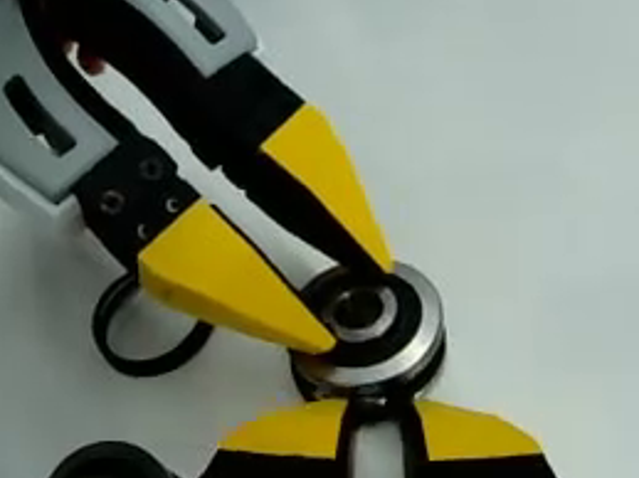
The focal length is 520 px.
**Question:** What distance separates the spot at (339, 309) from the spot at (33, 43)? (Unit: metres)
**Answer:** Looks like 0.102 m.

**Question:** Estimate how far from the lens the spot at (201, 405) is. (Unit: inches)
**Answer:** Roughly 5.7 in from the viewpoint.

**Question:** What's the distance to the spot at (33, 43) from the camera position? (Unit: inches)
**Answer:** I'd say 4.2 in.

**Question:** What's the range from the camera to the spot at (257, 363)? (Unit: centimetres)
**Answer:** Looks like 15.3 cm.

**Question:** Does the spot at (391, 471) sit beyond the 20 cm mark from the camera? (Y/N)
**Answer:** N.

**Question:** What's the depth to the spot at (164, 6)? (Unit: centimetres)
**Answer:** It's 12.4 cm away.

